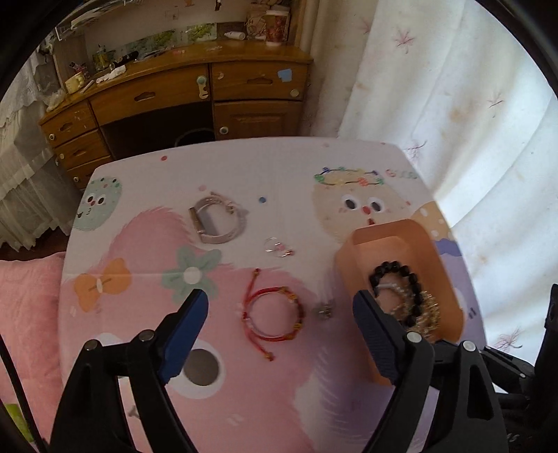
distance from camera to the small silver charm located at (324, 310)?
227mm

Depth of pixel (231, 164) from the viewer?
324mm

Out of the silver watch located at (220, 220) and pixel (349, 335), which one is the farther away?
the silver watch located at (220, 220)

